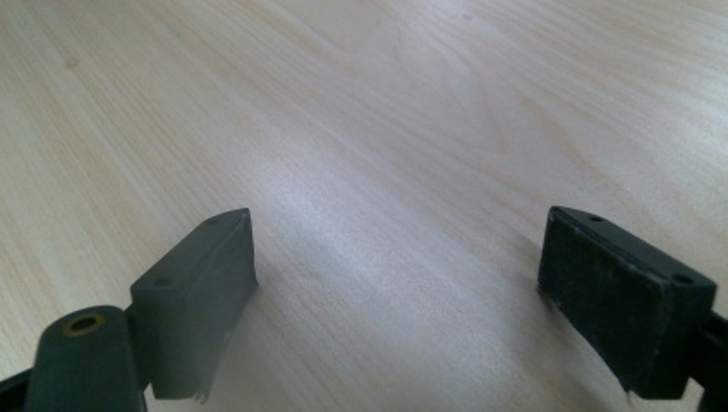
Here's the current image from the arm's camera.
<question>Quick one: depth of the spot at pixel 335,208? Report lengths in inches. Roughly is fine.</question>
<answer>Depth: 5 in.</answer>
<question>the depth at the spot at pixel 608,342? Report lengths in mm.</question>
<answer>Approximately 70 mm.</answer>
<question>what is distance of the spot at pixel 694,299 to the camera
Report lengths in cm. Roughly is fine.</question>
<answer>Maybe 6 cm.</answer>
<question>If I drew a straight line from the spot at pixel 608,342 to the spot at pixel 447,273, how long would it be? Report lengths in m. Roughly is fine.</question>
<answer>Close to 0.04 m.</answer>
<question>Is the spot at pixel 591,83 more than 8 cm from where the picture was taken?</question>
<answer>Yes</answer>
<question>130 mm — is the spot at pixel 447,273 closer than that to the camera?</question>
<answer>Yes</answer>
